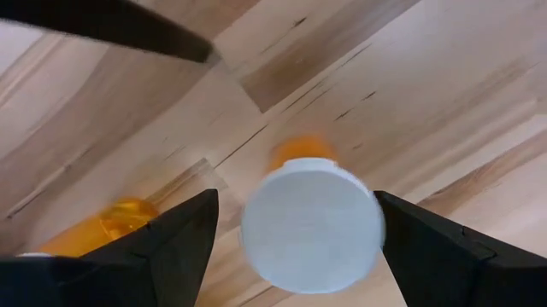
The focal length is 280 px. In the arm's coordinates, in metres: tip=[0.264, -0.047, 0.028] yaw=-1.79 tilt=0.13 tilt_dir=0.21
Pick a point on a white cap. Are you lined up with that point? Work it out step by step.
White cap: at (309, 223)
Going straight down, the gripper lands at: (300, 204)
Offset right in the image ≈ 0.002 m
Offset up in the image ≈ 0.001 m
Image right, in the arm's axes = (cos(yaw), sin(yaw)) = (cos(-1.79), sin(-1.79)) = (-0.217, -0.976)
Image up, in the arm's axes = (-sin(yaw), cos(yaw)) = (0.976, -0.217)
Move = offset right * image right + offset up * image up = 0.002 * (-0.217, -0.976) + 0.001 * (0.976, -0.217) = (0.001, -0.002) m
Goal = tip + move = (0.264, -0.047) + (0.001, -0.002) = (0.265, -0.049) m
Distance to move = sqrt(0.001^2 + (-0.002)^2) = 0.002 m
Lined up (within 0.02 m)? 0.002 < 0.02, so yes
